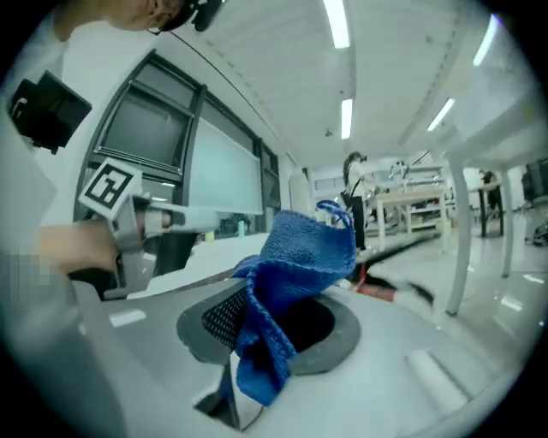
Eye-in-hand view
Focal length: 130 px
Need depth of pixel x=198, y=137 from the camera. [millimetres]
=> Somewhere near 1336 mm.
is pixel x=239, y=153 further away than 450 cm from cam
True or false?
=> false
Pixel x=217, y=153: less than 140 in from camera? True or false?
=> true
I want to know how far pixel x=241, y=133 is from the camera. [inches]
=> Somewhere near 89.4 in.
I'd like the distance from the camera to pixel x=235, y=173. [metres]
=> It's about 1.961 m away.
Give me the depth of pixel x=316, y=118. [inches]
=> Looks like 92.7 in.
